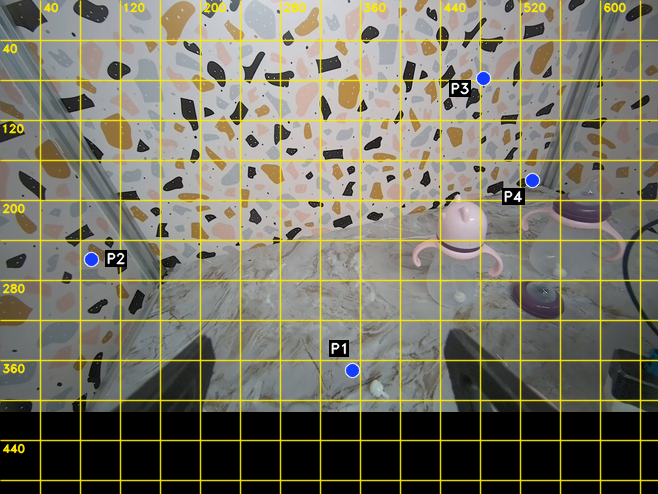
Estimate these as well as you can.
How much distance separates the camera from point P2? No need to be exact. About 47 centimeters.
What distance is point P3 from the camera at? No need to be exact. About 57 centimeters.
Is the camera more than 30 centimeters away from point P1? Yep.
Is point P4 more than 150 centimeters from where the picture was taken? Nope.
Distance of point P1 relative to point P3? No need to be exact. About 69 centimeters.
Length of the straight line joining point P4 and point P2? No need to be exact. About 121 centimeters.
